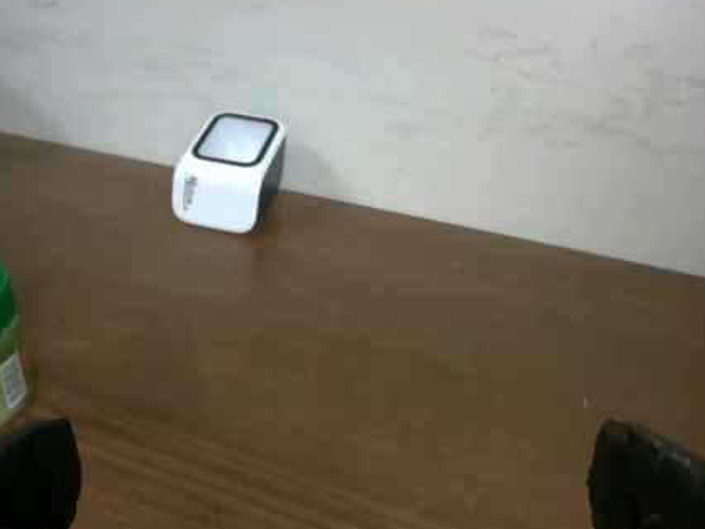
Q1. The small barcode is to the right of the end effector, true?
A1. No

Q2. How far forward until the jaws are level with the small barcode in mm? Answer in a sentence.
A2. Along the gripper's pointing direction, the small barcode lies ahead of the fingertips by 168 millimeters.

